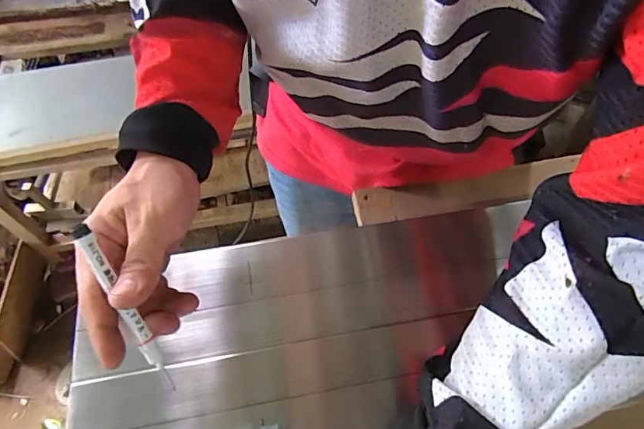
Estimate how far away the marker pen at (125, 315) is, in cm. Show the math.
Edge pixels: (76, 226), (171, 389)
True span across the line of sight: about 12.0 cm
Span in pixels = sqrt((171 - 76)^2 + (389 - 226)^2) = 189 px
Focal length: about 440 px
Distance = focal length * true span / span in pixels = 440 * 12.0 / 189 = 27.9 cm
